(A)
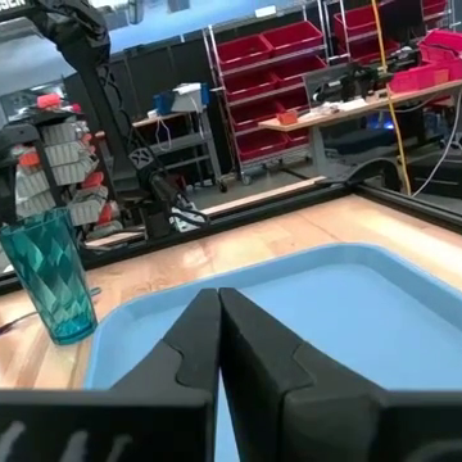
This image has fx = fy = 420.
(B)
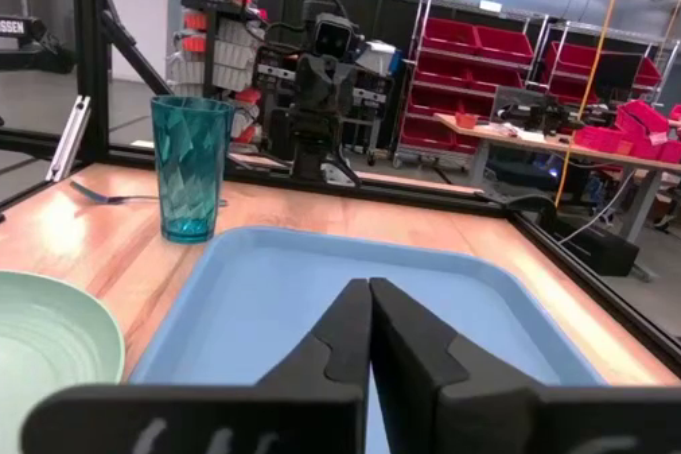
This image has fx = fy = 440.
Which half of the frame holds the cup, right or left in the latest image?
left
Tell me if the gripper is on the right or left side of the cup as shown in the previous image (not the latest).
right
